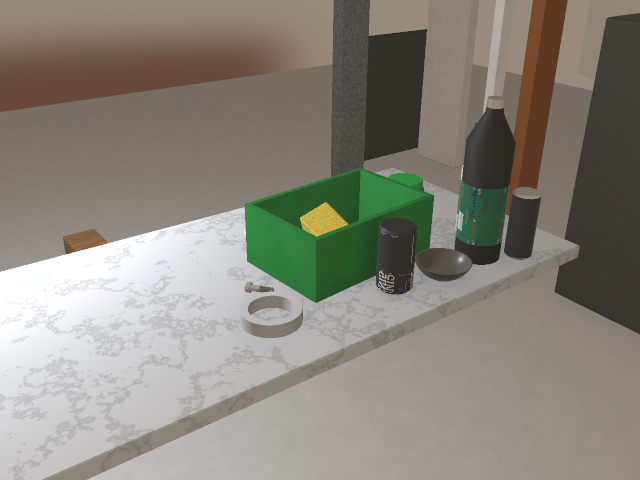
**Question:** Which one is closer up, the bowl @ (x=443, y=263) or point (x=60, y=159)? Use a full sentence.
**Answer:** Between the bowl @ (x=443, y=263) and point (x=60, y=159), the one more in the foreground is the bowl @ (x=443, y=263).

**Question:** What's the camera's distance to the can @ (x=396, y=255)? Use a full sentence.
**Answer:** The can @ (x=396, y=255) lies at roughly 113 cm from the camera.

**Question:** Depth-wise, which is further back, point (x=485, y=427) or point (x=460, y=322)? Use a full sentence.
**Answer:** Between point (x=460, y=322) and point (x=485, y=427), the one that lies farther from the camera is point (x=460, y=322).

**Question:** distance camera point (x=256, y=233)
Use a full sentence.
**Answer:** The distance from the camera to point (x=256, y=233) is 122 cm.

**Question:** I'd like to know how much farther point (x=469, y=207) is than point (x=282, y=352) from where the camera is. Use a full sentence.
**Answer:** From the viewpoint, point (x=469, y=207) is farther than point (x=282, y=352) by approximately 22 cm.

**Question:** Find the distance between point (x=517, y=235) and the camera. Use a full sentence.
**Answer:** The camera sees point (x=517, y=235) at a depth of 126 cm.

